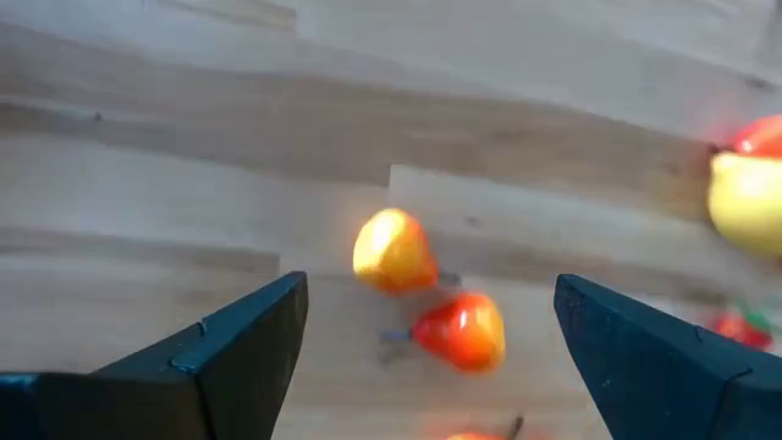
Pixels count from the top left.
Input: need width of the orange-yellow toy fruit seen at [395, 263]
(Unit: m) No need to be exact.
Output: Something like 0.03m.
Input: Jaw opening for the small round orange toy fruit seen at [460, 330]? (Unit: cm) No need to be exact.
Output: I'd estimate 3cm.
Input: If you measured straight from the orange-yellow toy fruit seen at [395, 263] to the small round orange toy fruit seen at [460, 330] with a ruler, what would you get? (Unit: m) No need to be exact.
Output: My estimate is 0.04m.
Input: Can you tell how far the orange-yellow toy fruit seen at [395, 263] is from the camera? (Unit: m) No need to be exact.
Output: It's roughly 0.14m from the lens.
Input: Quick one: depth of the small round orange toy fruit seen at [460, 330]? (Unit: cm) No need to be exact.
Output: Looks like 15cm.
